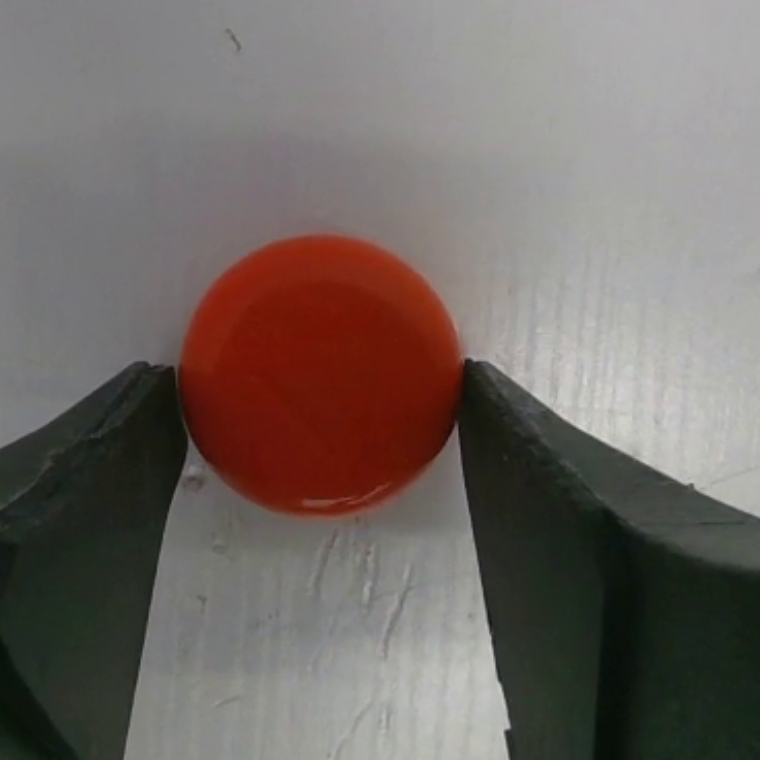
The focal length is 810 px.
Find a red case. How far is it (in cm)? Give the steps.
Pixel: (319, 376)
Endpoints: (180, 375), (461, 375)
Apparent size = 461 − 180 = 281 px
Actual size ≈ 4.7 cm
Depth = focal length × actual size ÷ apparent size = 810 × 4.7 ÷ 281 = 13.5 cm
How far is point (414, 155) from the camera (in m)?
0.150
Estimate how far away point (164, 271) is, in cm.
15.1
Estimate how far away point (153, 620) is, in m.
0.155
